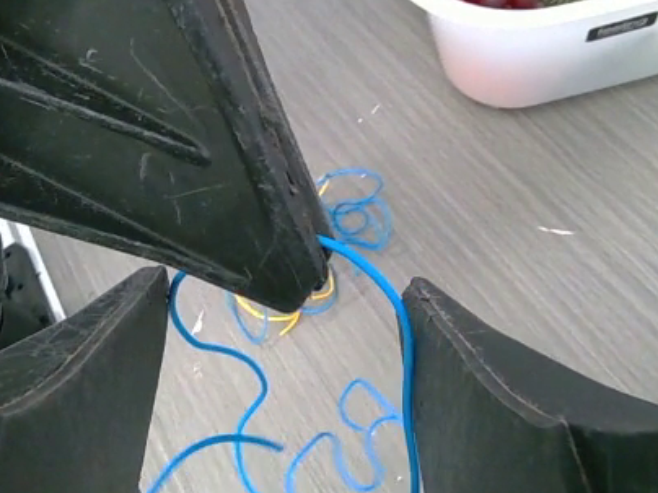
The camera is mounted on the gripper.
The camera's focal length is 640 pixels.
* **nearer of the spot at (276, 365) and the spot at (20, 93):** The spot at (20, 93).
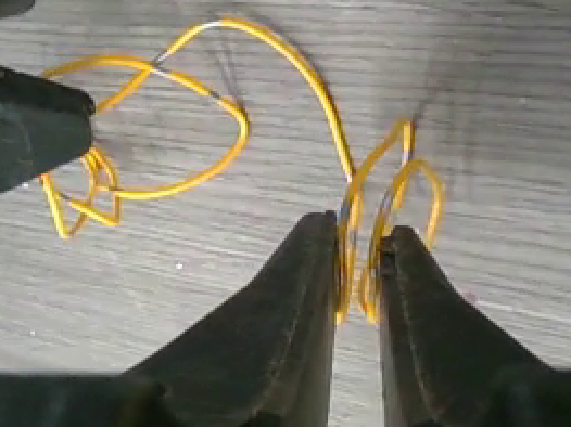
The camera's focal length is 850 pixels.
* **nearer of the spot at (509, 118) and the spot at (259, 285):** The spot at (259, 285).
